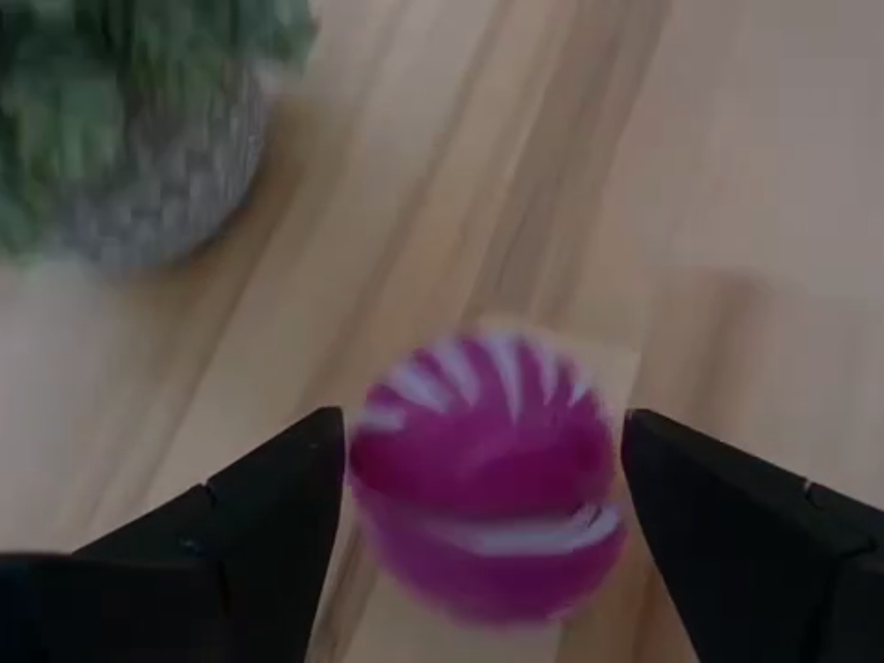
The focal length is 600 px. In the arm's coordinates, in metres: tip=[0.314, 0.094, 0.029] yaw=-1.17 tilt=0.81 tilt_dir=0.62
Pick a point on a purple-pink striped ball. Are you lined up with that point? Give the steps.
Purple-pink striped ball: at (485, 476)
Where the gripper would land, going straight down: (484, 440)
Gap right in the image ≈ 0.001 m
Gap up in the image ≈ -0.008 m
Image right, in the arm's axes = (cos(yaw), sin(yaw)) = (cos(-1.17), sin(-1.17)) = (0.390, -0.921)
Image up, in the arm's axes = (-sin(yaw), cos(yaw)) = (0.921, 0.390)
Move = gap right * image right + gap up * image up = 0.001 * (0.390, -0.921) + (-0.008) * (0.921, 0.390) = (-0.007, -0.004) m
Target = tip + move = (0.314, 0.094) + (-0.007, -0.004) = (0.307, 0.090) m
Length of the move = sqrt((-0.007)^2 + (-0.004)^2) = 0.008 m
Lined up (within 0.02 m)? 0.008 < 0.02, so yes
